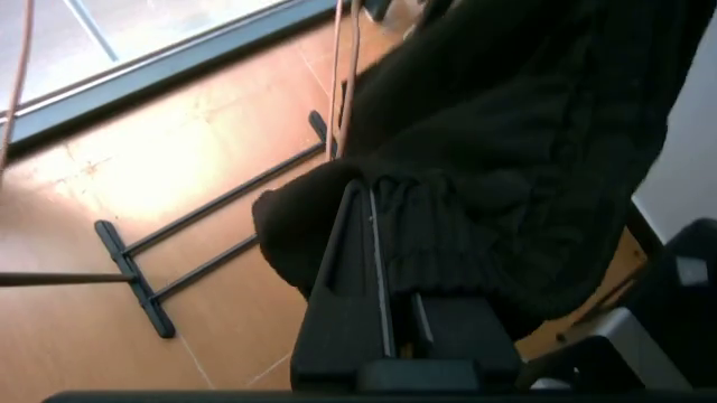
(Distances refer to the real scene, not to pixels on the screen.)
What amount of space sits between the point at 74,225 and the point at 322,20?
1145 millimetres

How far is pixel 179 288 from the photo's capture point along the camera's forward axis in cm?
116.6

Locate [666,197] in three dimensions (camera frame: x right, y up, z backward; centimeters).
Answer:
(115.7, 2.2, -134.9)

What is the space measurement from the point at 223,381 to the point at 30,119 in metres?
1.033

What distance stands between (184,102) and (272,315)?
31.51 inches

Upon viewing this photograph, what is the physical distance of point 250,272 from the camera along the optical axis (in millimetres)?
1214

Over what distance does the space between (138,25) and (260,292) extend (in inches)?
39.09

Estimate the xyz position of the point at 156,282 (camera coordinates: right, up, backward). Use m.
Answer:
(-0.625, -0.251, -1.158)

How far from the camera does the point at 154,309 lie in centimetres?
112.0

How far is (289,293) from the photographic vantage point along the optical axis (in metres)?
1.219

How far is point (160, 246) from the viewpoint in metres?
1.181

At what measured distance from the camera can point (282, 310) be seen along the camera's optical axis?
1.208 m

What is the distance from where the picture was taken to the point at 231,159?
1280 mm

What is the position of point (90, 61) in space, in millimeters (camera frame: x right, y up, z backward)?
(-868, 469, -1201)

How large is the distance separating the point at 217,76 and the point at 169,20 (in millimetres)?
232

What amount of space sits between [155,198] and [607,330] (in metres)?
1.243

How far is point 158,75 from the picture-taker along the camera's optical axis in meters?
1.248

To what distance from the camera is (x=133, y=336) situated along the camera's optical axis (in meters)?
1.118
